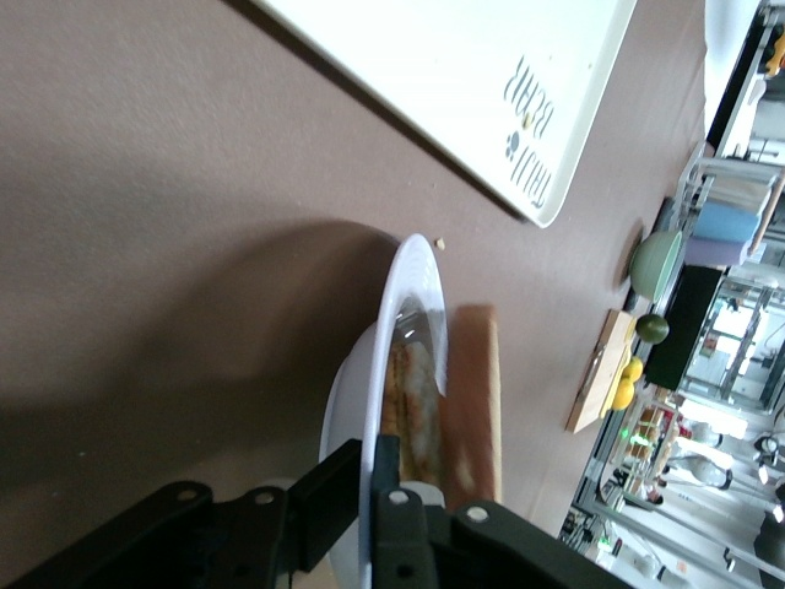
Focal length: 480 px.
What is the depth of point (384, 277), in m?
0.256
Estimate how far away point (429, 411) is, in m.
0.208
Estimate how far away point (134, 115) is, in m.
0.133
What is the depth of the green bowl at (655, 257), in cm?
83.8
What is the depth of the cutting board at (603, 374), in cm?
94.8
